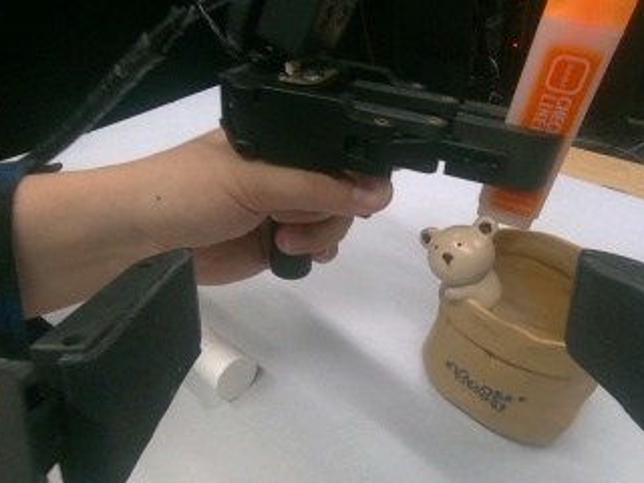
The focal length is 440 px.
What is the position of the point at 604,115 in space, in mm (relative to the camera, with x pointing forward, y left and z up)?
(1634, -1084, 482)

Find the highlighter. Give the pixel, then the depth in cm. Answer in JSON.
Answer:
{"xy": [554, 111], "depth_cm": 15.6}

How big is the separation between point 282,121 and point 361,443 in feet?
0.52

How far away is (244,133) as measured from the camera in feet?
0.58

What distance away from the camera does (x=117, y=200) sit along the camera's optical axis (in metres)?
0.20

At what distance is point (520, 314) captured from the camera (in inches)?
9.20

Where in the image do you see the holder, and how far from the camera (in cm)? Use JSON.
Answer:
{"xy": [500, 371], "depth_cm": 18.4}

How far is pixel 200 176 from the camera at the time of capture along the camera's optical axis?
18.7 centimetres

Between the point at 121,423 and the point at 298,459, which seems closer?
the point at 121,423

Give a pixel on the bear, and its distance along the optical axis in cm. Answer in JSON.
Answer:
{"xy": [459, 264], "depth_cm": 17.5}

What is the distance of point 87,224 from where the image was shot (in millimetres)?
198

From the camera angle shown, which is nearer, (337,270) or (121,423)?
(121,423)

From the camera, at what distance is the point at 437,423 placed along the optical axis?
0.22 metres

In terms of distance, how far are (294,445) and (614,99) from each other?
185.4 cm

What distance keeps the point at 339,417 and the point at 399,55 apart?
1.49 m

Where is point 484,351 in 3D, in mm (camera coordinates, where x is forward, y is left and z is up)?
(185, -69, -47)

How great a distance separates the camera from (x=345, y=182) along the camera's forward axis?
6.96 inches

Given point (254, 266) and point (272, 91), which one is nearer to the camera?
point (272, 91)

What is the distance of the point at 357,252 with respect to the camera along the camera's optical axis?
0.34 meters

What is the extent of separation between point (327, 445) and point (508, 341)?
105 millimetres
